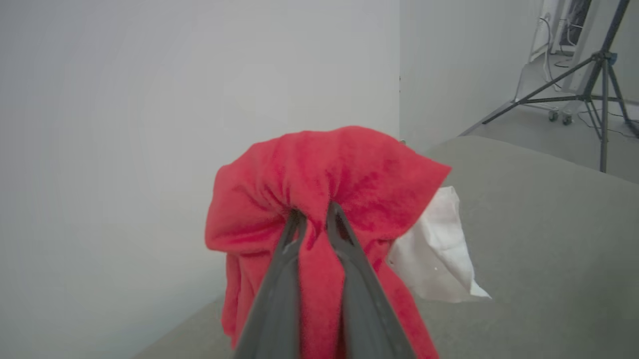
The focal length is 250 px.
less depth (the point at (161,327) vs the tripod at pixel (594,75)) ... point at (161,327)
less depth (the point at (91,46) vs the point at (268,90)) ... point at (91,46)
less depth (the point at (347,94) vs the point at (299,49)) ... point at (299,49)
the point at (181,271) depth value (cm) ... 51.2
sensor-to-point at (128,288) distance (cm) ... 46.4
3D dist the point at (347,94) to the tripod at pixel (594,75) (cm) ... 164.3
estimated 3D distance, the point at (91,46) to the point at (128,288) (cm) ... 42.0
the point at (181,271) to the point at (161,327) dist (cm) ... 12.3
